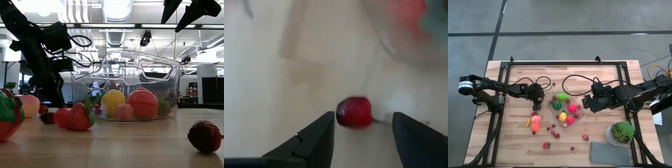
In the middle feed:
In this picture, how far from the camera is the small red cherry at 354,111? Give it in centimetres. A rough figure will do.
10 centimetres
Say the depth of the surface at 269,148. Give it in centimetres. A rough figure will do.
12 centimetres
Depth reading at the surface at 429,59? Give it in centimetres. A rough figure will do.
12 centimetres
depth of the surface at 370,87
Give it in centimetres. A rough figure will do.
12 centimetres
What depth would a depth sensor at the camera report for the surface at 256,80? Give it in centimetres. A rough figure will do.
13 centimetres
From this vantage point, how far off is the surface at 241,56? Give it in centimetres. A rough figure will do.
14 centimetres
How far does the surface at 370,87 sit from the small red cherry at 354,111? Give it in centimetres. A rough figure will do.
3 centimetres
